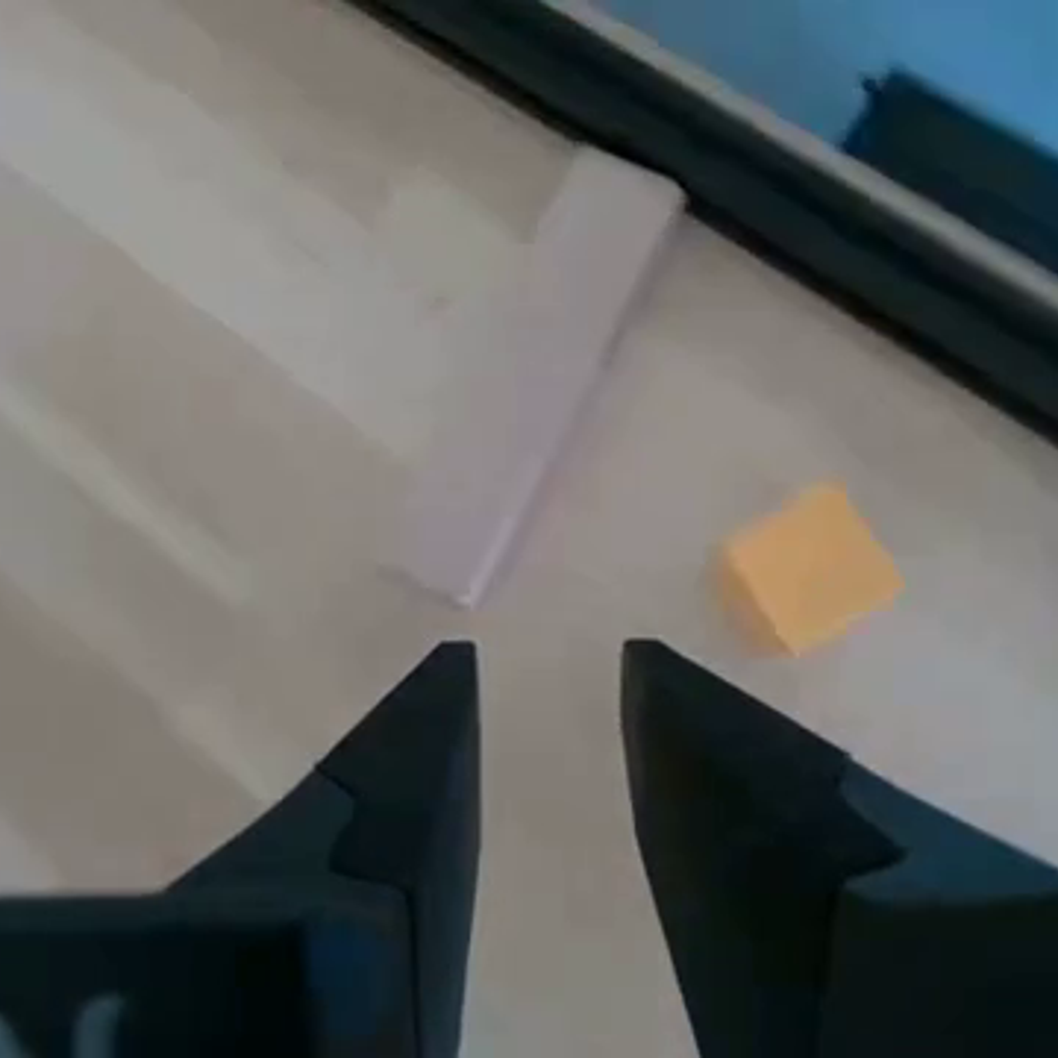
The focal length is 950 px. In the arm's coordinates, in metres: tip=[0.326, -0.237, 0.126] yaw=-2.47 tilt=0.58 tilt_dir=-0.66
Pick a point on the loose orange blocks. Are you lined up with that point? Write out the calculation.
Loose orange blocks: pixel (812, 565)
Going straight down, the gripper lands at: (597, 708)
Offset right in the image ≈ 0.050 m
Offset up in the image ≈ 0.031 m
Image right, in the arm's axes = (cos(yaw), sin(yaw)) = (cos(-2.47), sin(-2.47)) = (-0.783, -0.622)
Image up, in the arm's axes = (-sin(yaw), cos(yaw)) = (0.622, -0.783)
Move = offset right * image right + offset up * image up = 0.050 * (-0.783, -0.622) + 0.031 * (0.622, -0.783) = (-0.020, -0.055) m
Target = tip + move = (0.326, -0.237) + (-0.020, -0.055) = (0.306, -0.292) m
Distance to move = sqrt((-0.020)^2 + (-0.055)^2) = 0.059 m
Lined up (within 0.02 m)? 0.059 >= 0.02, so no
